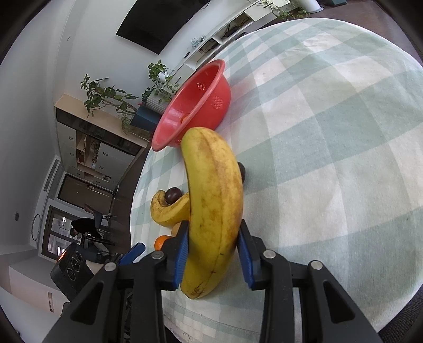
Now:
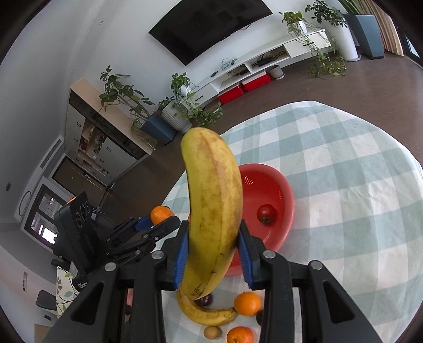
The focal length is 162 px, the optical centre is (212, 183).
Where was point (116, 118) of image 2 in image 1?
[105, 121]
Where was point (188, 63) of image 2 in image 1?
[160, 52]
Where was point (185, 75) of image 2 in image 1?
[160, 63]
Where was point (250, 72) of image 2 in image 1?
[220, 44]
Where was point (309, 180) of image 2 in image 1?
[252, 64]
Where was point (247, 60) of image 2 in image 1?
[214, 33]
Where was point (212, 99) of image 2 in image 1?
[190, 77]
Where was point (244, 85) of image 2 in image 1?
hidden
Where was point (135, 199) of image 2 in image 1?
hidden
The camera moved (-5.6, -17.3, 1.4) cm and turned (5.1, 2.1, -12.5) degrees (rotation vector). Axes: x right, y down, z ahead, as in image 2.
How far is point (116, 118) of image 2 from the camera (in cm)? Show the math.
Same point in image 1: (105, 121)
Lens distortion: too large to triangulate
Estimated depth ~ 254.0 cm
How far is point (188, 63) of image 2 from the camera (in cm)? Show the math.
Same point in image 1: (160, 52)
Lens distortion: too large to triangulate
Estimated depth ~ 171.1 cm
